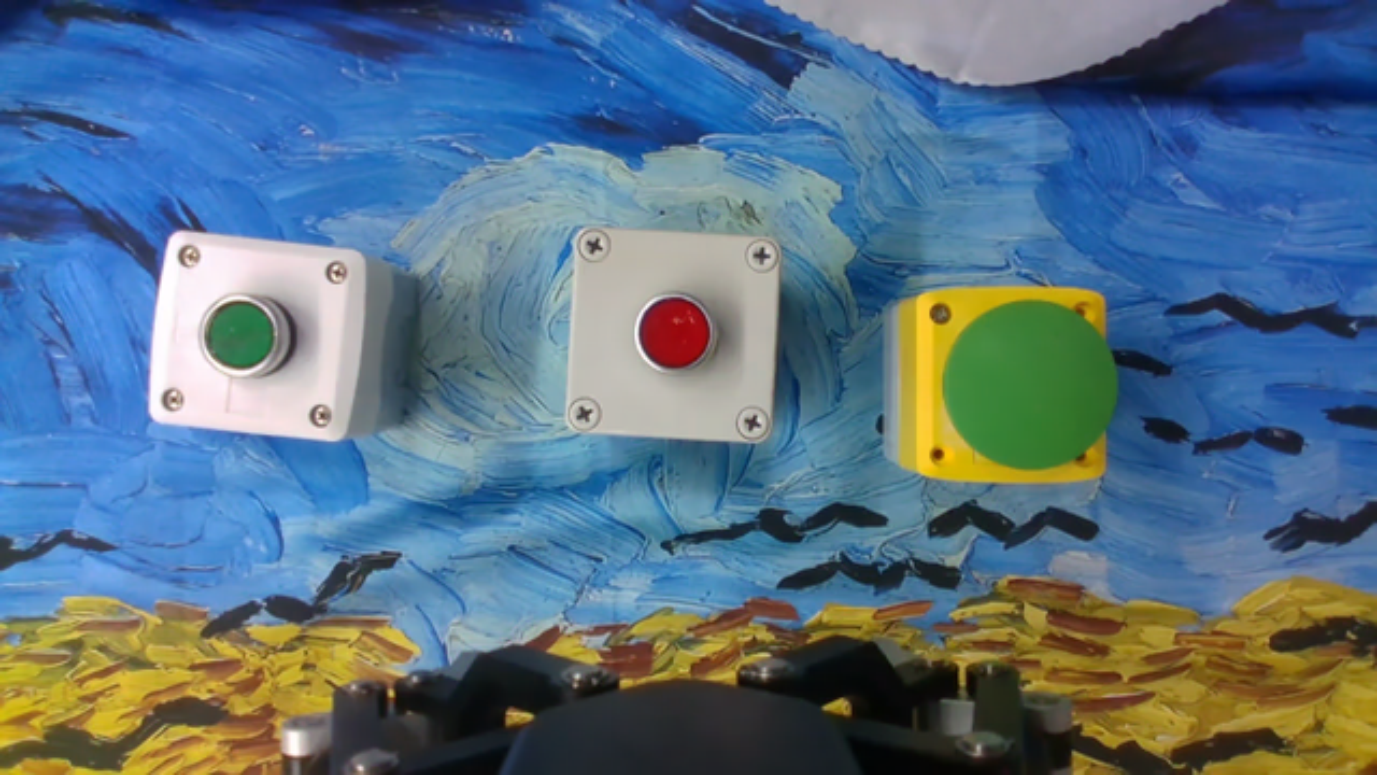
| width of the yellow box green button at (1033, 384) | 0.059 m |
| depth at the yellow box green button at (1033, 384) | 0.339 m |
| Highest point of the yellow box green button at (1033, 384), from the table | 0.083 m |
